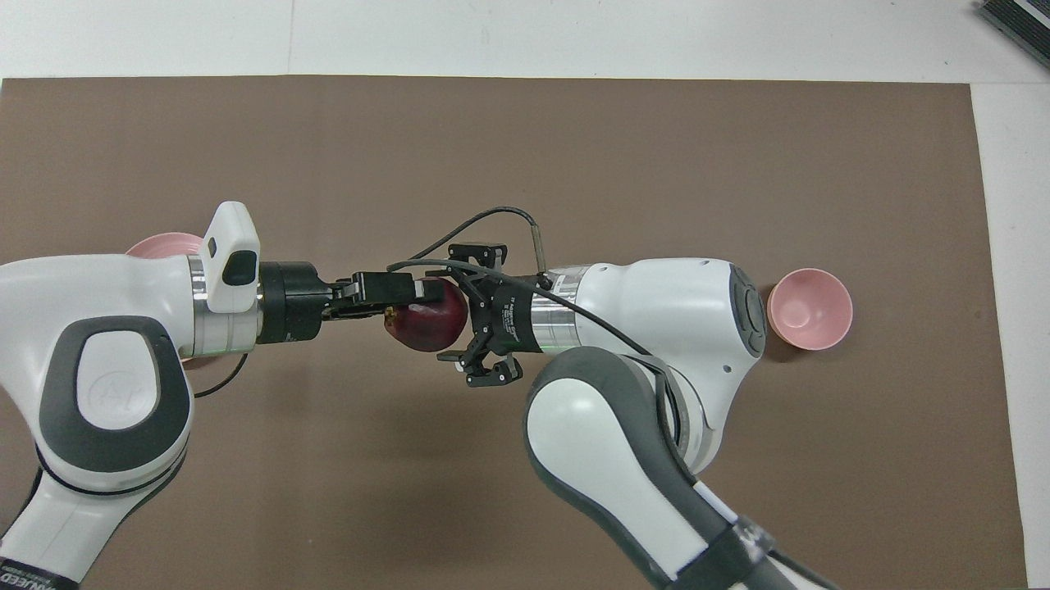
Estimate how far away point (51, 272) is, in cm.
40.4
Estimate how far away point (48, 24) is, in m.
0.944
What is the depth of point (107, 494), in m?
0.436
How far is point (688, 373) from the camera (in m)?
0.428
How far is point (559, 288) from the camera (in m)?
0.482
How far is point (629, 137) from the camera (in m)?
0.922
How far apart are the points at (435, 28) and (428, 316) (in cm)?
59.8
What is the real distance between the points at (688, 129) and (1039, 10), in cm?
58.1
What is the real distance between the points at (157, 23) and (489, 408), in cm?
84.5
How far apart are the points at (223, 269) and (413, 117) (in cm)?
55.6
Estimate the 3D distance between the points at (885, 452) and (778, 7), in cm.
75.1
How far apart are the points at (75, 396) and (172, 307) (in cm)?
9.1
